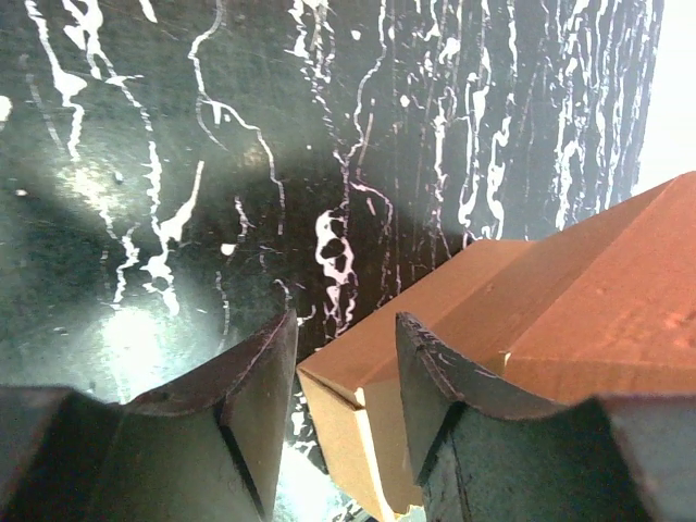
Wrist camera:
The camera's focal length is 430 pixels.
The distance from the camera to point (221, 164) is 18 cm.
The picture puts point (268, 269) at a depth of 21 cm.
Point (426, 87) lies at roughly 26 cm from the camera.
Point (172, 363) appears at a camera distance of 18 cm.
Measured from the camera, point (588, 206) is 48 cm away.
Point (345, 374) is at a depth of 21 cm.
From the lens, point (256, 102) is about 18 cm away.
